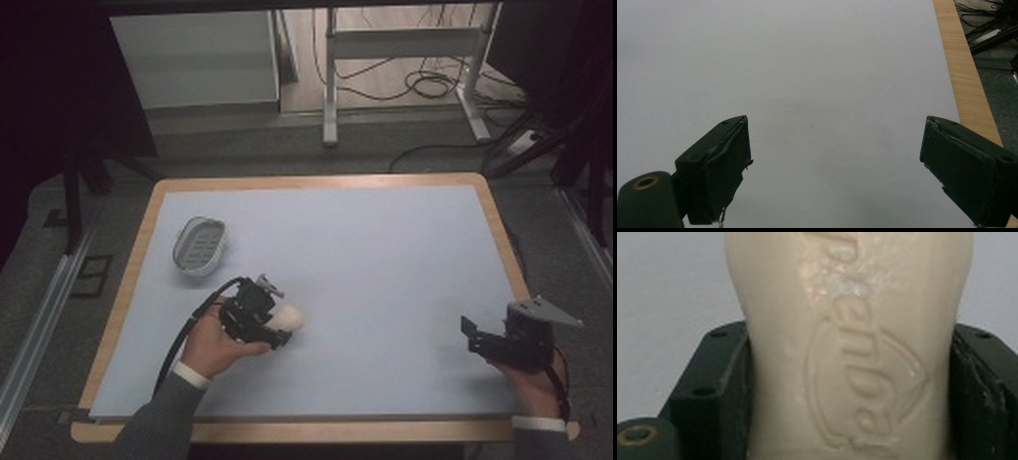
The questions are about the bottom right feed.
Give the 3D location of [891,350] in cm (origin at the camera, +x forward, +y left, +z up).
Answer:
(7.8, -1.2, -0.1)

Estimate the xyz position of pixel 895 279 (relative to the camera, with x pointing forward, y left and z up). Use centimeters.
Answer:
(7.7, -1.3, 1.1)

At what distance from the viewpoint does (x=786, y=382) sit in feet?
0.259

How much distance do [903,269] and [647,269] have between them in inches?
3.69

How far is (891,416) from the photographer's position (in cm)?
7.7

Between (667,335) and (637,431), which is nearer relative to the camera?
(637,431)

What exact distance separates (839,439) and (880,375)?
13 mm

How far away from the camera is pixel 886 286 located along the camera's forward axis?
77mm

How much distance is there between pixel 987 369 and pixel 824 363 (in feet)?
0.094

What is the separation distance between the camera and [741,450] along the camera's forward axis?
83 mm

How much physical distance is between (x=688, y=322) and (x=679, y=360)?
0.012 meters

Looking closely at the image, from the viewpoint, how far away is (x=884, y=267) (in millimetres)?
77

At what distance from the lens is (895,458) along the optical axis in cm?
7.6

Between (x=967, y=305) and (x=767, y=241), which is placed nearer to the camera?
(x=767, y=241)

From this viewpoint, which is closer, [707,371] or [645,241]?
[707,371]

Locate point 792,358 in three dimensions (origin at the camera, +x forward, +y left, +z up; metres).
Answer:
(0.078, 0.004, -0.002)

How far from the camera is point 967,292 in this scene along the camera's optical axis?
15.4 centimetres

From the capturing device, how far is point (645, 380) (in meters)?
0.137

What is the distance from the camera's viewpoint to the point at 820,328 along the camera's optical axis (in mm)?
77
